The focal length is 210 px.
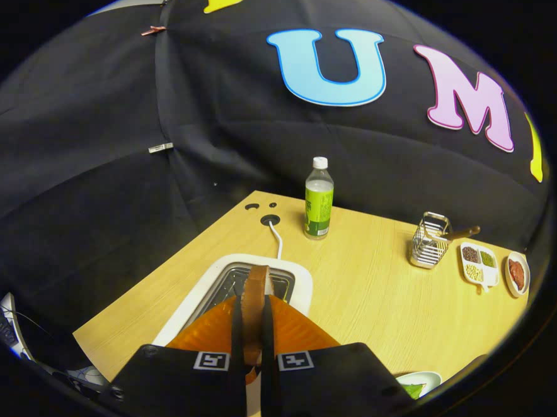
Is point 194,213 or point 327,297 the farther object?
point 194,213

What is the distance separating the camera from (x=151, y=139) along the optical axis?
0.644m

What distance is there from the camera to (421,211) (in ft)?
1.713

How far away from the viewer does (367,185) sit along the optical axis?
57.1 cm

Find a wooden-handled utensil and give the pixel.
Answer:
(465, 233)

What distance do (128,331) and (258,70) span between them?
0.819m

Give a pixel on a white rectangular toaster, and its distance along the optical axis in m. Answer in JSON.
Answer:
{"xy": [200, 300], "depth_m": 0.175}

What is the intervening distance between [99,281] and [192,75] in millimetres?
959

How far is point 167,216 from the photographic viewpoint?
0.768 metres

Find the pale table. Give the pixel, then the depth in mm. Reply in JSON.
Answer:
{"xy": [370, 285], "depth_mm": 358}

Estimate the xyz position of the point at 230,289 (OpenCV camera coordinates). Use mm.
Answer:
(-49, 98, 199)

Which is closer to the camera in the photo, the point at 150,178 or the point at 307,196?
the point at 307,196

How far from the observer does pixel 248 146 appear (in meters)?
0.670

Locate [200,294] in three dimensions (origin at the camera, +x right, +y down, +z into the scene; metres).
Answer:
(-0.078, 0.100, 0.183)

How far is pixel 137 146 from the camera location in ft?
1.956

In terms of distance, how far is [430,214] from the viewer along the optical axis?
39.1 cm

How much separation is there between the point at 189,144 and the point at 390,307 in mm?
849

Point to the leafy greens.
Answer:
(413, 390)

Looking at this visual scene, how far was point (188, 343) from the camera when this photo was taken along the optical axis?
0.071 metres

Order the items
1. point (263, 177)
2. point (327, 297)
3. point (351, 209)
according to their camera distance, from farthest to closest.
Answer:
point (263, 177) → point (351, 209) → point (327, 297)

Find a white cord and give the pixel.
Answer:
(280, 252)

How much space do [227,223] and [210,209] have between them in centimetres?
32.8
